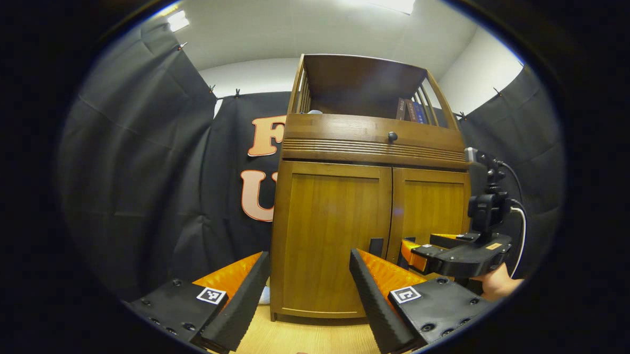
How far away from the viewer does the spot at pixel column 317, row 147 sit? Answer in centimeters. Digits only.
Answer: 40.8
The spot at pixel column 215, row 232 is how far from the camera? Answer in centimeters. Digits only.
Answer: 82.9
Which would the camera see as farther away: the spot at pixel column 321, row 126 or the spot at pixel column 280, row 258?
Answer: spot at pixel column 321, row 126
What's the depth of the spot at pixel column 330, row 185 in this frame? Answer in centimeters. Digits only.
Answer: 38.7
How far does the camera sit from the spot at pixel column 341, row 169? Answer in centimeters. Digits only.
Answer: 39.0
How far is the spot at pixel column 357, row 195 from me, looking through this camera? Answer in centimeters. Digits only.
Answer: 38.0
